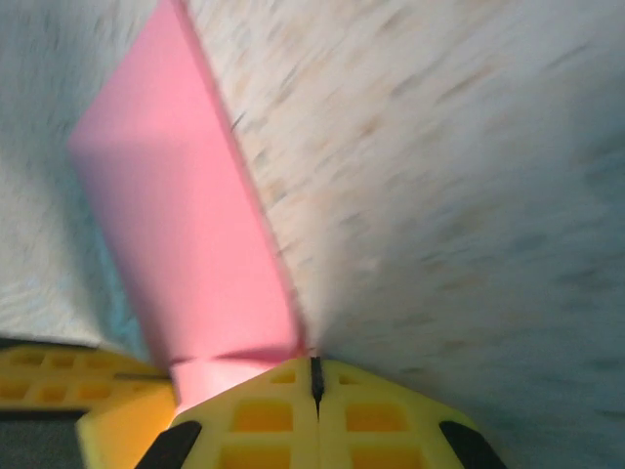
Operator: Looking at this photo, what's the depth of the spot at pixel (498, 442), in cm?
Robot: about 6.9cm
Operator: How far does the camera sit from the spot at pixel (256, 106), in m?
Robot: about 0.088m
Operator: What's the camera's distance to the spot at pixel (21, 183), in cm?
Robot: about 21.8cm
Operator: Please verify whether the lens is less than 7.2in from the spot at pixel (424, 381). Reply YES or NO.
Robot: YES
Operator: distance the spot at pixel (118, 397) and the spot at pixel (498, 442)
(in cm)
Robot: about 11.8cm
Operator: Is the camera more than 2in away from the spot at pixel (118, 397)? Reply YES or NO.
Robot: YES
